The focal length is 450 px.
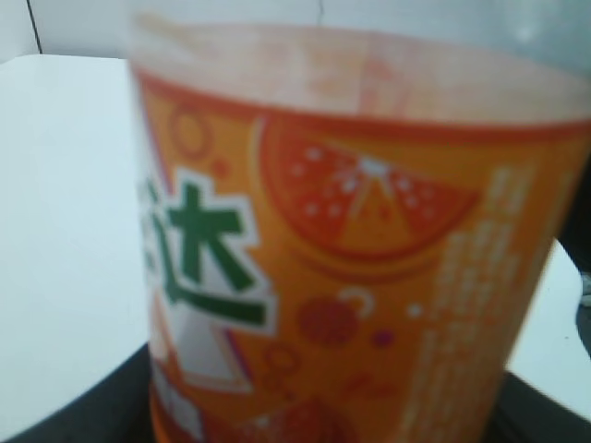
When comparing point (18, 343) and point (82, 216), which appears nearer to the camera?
point (18, 343)

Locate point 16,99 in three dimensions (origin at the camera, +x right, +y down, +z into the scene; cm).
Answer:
(-31.9, -12.3, 52.4)

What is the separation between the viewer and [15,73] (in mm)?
594

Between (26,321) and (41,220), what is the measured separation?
4.08 inches

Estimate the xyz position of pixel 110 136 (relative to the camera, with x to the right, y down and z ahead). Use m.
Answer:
(-0.185, -0.070, 0.456)

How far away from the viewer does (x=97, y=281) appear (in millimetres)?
282

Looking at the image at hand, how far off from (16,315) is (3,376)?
0.138 ft

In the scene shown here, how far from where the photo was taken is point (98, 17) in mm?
637

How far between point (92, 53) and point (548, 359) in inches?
26.60

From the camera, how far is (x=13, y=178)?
383mm

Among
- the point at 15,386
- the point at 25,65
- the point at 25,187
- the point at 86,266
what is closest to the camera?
the point at 15,386

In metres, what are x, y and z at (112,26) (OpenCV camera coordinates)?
(-0.257, -0.253, 0.643)

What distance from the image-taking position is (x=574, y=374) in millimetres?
234

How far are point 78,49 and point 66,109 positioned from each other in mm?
203

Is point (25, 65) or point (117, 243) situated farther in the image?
point (25, 65)

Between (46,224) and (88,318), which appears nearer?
(88,318)

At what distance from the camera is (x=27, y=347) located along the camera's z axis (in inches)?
9.41

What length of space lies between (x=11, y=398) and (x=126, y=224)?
14.2cm

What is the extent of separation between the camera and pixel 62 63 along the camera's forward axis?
0.635m

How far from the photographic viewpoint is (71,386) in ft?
0.726

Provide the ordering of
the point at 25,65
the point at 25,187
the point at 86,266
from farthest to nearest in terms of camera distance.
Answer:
1. the point at 25,65
2. the point at 25,187
3. the point at 86,266

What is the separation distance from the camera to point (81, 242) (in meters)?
0.314
